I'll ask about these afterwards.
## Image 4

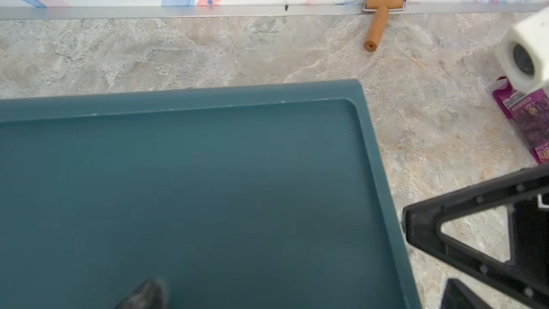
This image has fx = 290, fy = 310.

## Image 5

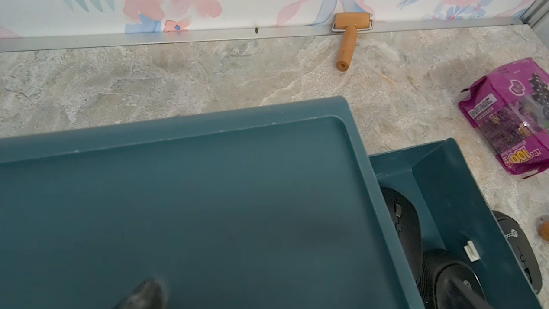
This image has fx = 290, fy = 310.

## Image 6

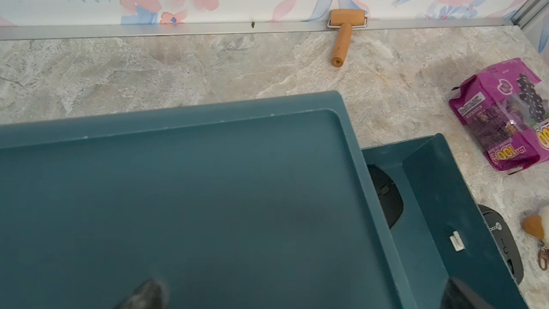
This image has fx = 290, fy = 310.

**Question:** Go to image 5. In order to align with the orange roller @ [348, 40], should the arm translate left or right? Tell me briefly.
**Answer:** Going by the photo, right.

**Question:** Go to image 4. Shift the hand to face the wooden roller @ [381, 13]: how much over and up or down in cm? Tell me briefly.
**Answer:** That's 12.3 cm right and 2.8 cm up.

